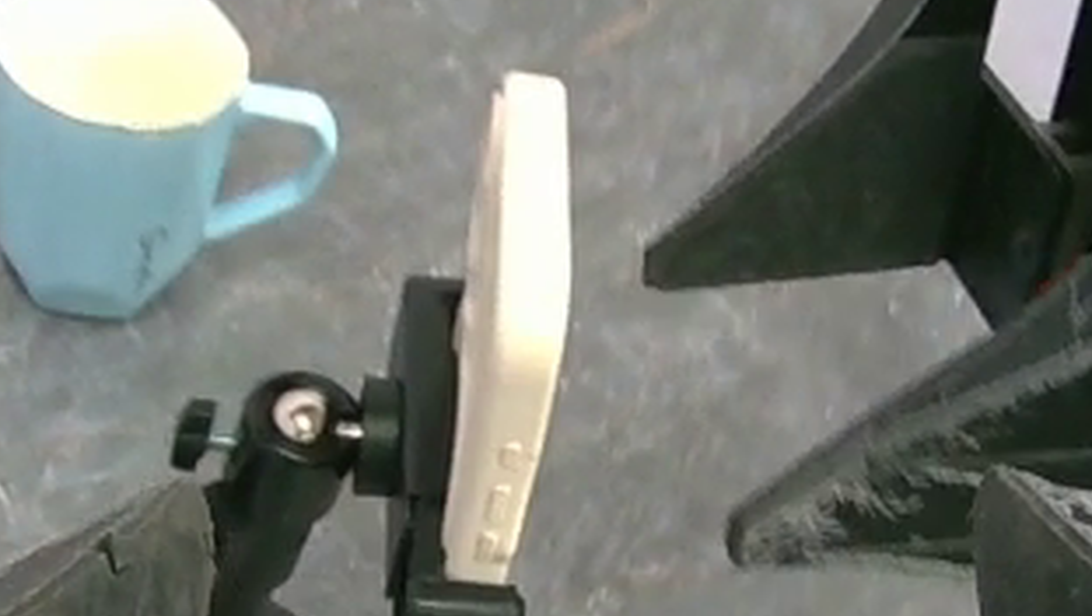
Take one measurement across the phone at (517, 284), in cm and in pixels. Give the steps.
Physical span ≈ 9.9 cm
Opposite edges: (480, 583), (543, 79)
Span in the image = √((543 − 480)² + (583 − 79)²) = 508 px
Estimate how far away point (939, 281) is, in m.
0.725
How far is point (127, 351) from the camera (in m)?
0.511
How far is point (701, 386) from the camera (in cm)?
61.0
